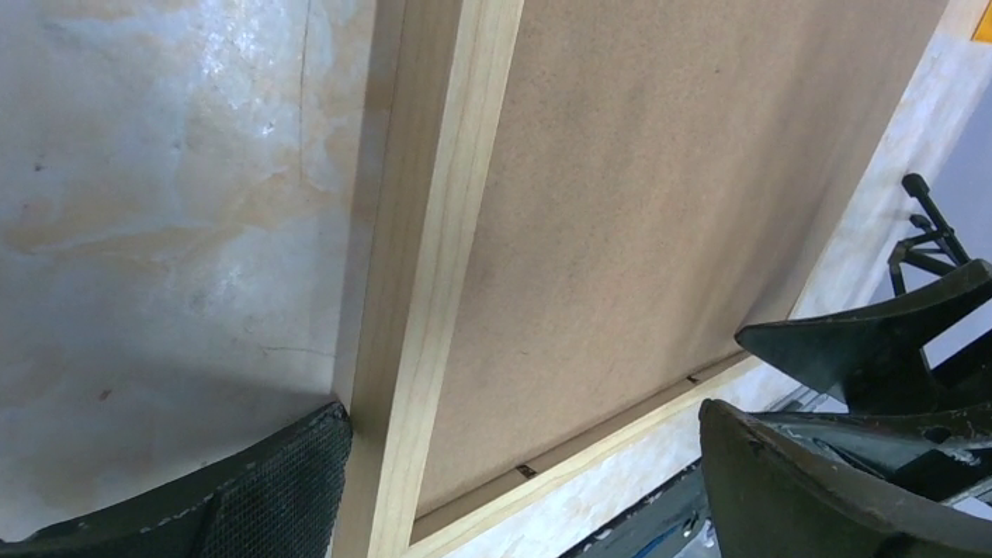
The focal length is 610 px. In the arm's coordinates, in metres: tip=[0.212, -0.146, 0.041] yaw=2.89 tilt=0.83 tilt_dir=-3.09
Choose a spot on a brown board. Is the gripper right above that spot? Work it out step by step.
Brown board: pixel (699, 108)
Spot straight below the gripper: (449, 367)
Error right in the picture ≈ 0.111 m
Error up in the picture ≈ 0.045 m
Picture right, in the arm's axes = (cos(yaw), sin(yaw)) = (cos(2.89), sin(2.89)) = (-0.969, 0.249)
Picture up, in the arm's axes = (-sin(yaw), cos(yaw)) = (-0.249, -0.969)
Move = error right × picture right + error up × picture up = 0.111 × (-0.969, 0.249) + 0.045 × (-0.249, -0.969) = (-0.119, -0.016) m
Target = tip + move = (0.212, -0.146) + (-0.119, -0.016) = (0.093, -0.162) m
Length of the move = √((-0.119)² + (-0.016)²) = 0.120 m
Lined up (within 0.02 m)? 0.120 ≥ 0.02, so no
